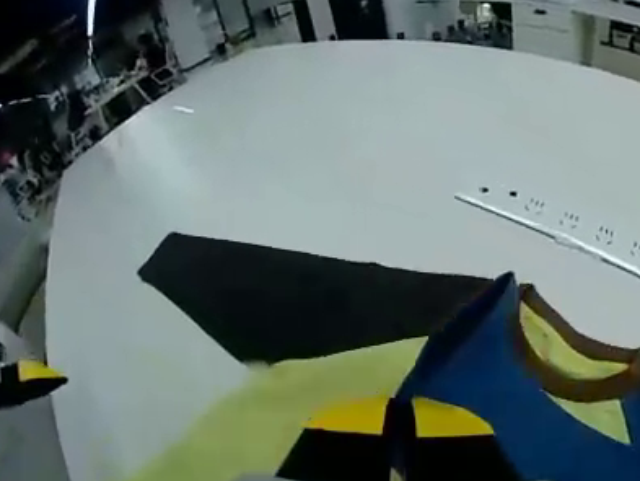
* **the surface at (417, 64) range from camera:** 0.74 m.
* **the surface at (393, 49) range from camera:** 0.88 m.
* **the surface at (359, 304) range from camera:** 0.30 m.
